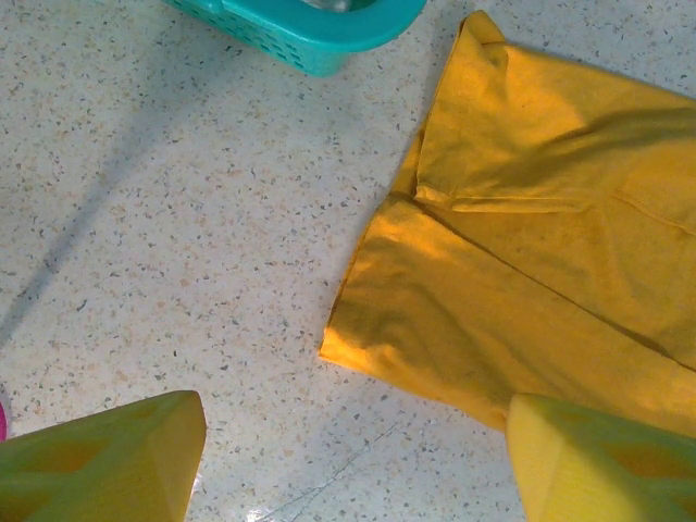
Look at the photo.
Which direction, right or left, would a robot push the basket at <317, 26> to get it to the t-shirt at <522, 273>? right
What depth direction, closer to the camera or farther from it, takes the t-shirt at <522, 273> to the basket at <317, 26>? closer
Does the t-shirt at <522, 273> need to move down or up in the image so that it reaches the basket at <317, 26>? up
